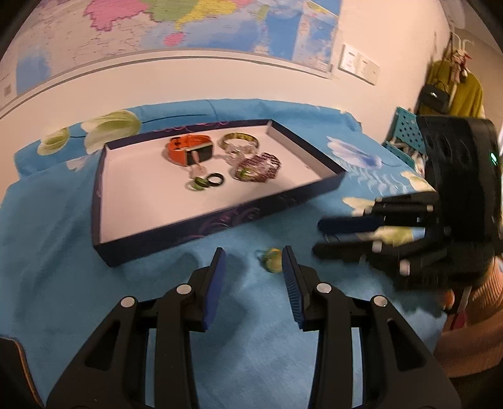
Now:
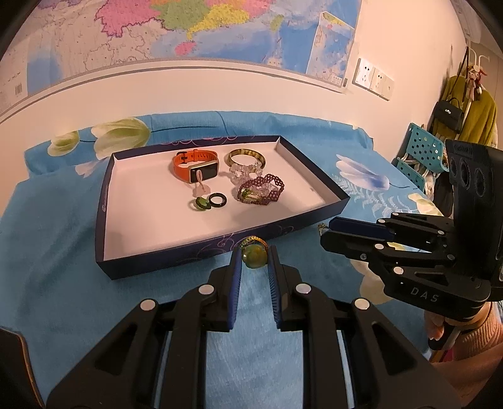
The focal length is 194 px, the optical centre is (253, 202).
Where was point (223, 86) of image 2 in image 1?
[212, 75]
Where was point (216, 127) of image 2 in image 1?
[207, 115]
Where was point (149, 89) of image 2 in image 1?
[139, 81]
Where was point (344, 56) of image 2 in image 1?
[328, 43]
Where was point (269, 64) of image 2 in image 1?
[256, 51]
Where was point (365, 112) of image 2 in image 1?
[352, 97]
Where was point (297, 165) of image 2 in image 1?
[290, 145]
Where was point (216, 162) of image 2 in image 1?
[211, 144]
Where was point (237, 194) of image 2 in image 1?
[234, 173]
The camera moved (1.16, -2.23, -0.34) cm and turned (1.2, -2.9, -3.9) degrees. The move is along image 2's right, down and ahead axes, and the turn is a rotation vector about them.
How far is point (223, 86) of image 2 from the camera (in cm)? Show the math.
Match in image 1: (212, 75)
Lens distortion: too large to triangulate
Depth by eye ≈ 33.7 cm
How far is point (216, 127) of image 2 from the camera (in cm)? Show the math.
Match in image 1: (207, 115)
Lens distortion: too large to triangulate
Depth by eye ≈ 36.3 cm
